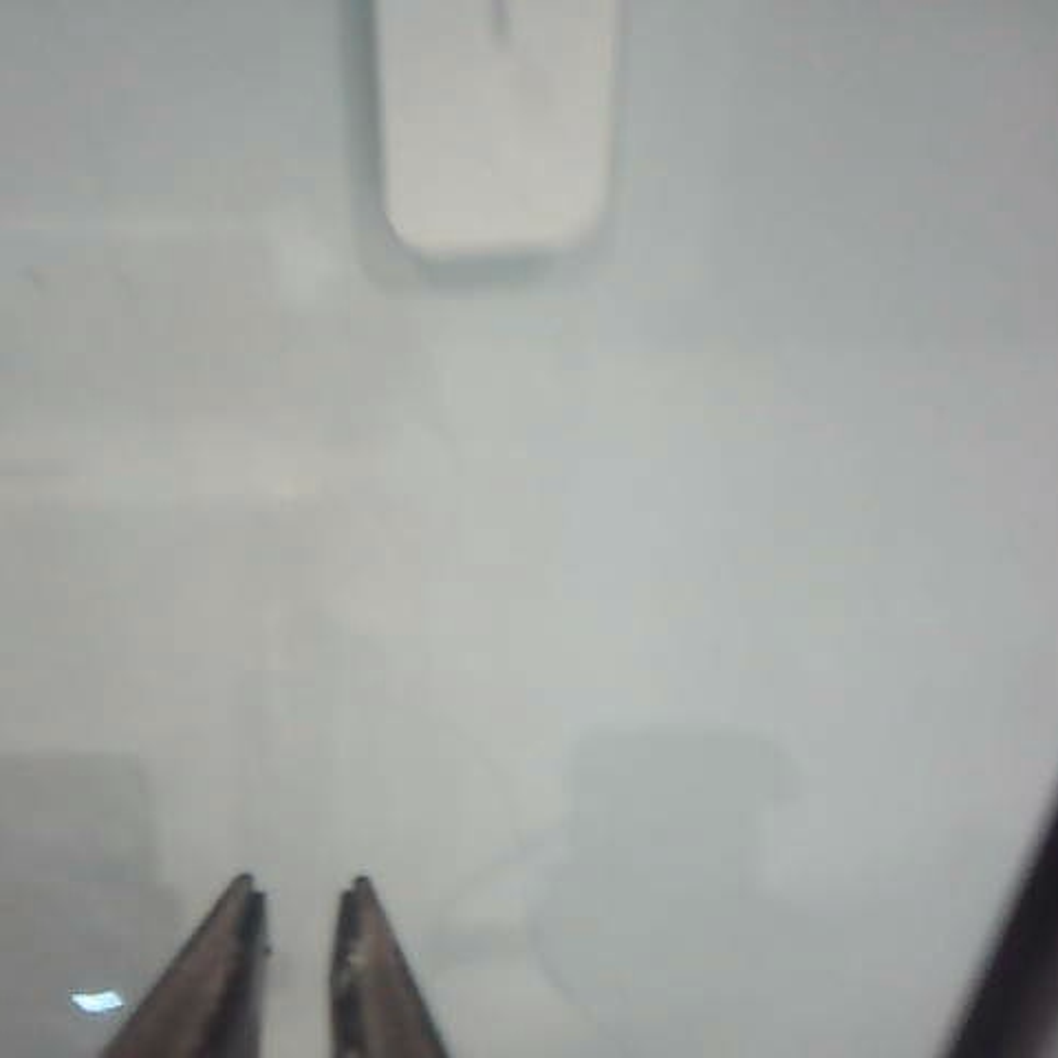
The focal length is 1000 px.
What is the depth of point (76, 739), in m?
0.40
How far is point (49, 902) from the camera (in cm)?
44.4
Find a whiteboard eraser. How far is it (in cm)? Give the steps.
Pixel: (494, 122)
Endpoints: (373, 132), (613, 132)
Size in the image = 613 - 373 = 240 px
Actual size ≈ 7.2 cm
Depth = focal length * actual size / size in the image = 1000 * 7.2 / 240 = 30.0 cm
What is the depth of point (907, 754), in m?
0.43
